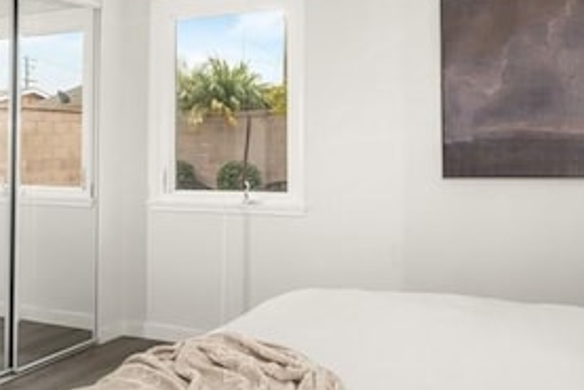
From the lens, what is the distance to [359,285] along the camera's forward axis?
4.00m

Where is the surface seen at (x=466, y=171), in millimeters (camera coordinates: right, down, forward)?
(883, -125, 3689)

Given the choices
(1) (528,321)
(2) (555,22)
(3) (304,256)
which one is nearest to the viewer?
(1) (528,321)

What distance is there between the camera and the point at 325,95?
403cm

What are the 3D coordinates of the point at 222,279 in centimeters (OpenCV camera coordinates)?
(-43, 50, 437)

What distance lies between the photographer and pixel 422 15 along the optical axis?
377 cm

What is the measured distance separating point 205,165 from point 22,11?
4.62 ft

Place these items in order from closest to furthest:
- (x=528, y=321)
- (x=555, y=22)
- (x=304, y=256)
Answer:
(x=528, y=321) < (x=555, y=22) < (x=304, y=256)

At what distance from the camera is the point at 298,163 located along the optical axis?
414cm

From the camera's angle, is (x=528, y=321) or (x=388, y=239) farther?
(x=388, y=239)

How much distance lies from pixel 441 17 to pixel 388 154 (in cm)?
77

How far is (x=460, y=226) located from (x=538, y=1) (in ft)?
3.88

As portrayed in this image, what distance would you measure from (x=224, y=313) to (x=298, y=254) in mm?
619

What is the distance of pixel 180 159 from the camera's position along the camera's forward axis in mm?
4544

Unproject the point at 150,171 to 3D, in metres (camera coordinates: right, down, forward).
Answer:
(-0.91, -0.15, 4.53)

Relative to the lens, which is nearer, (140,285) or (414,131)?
(414,131)

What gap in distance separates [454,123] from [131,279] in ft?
7.51

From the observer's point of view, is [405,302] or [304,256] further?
[304,256]

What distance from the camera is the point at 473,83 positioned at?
364 cm

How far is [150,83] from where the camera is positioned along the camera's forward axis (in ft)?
14.7

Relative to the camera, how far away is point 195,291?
14.6 feet

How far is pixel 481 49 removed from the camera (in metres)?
3.62

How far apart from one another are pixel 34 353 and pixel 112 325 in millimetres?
623
